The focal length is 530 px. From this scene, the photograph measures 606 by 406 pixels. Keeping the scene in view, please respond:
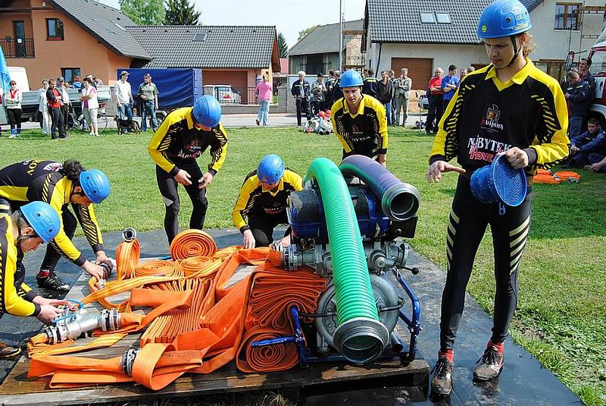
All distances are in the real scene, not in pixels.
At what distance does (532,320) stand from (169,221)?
3732 mm

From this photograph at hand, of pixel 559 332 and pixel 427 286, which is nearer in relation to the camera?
pixel 559 332

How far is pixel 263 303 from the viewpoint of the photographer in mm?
3396

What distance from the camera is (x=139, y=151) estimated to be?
1478 centimetres

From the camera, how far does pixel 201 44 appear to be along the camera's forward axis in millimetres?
43750

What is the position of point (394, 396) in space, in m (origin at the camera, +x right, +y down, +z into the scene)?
(0.56, 1.19, 3.28)

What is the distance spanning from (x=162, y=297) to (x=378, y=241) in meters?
1.82

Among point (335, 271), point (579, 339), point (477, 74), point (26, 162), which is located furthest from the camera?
point (26, 162)

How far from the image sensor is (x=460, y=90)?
3354 mm

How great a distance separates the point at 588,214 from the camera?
7.55 metres

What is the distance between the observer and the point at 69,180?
4.50 meters

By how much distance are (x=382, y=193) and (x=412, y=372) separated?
3.80 feet

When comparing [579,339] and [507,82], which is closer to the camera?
[507,82]

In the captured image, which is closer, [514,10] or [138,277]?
[514,10]

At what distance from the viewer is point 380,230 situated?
325cm

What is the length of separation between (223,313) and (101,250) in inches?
69.2

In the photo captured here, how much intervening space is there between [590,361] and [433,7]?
3480 centimetres

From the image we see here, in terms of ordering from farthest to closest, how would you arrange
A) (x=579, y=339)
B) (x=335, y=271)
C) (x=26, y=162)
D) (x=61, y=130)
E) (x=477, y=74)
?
(x=61, y=130) > (x=26, y=162) > (x=579, y=339) > (x=477, y=74) > (x=335, y=271)

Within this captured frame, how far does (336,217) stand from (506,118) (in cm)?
117

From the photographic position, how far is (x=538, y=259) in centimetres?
564

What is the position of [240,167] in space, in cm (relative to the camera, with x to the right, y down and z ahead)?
(-141, -81, 1199)

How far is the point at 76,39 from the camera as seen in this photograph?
35.8 meters

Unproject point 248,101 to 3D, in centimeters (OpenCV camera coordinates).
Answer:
(-417, -782, 4084)
